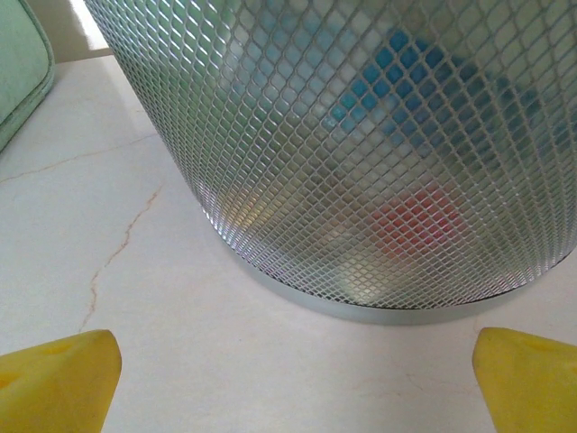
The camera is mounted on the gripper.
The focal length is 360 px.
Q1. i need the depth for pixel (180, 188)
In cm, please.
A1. 22.4 cm

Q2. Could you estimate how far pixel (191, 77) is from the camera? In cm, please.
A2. 8.5 cm

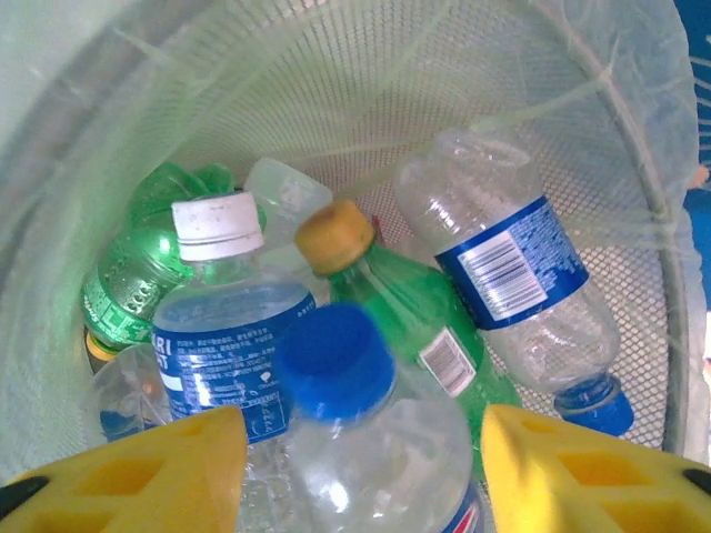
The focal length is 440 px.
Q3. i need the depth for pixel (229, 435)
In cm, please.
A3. 8.4 cm

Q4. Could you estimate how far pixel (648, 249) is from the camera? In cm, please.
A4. 20.0 cm

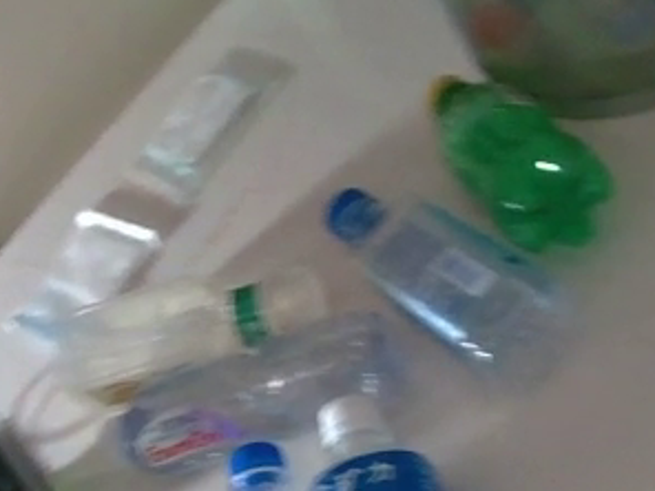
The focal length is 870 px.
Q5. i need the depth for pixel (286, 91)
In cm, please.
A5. 66.4 cm

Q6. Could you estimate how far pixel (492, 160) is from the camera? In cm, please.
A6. 45.1 cm

